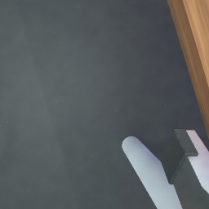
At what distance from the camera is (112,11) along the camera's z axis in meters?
0.979

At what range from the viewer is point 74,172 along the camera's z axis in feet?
3.371

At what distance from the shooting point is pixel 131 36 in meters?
0.997

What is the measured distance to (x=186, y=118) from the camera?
105.4cm

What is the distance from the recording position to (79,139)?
101.6 cm

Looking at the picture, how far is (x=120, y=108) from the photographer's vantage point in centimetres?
102.1

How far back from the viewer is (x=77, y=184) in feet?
3.391
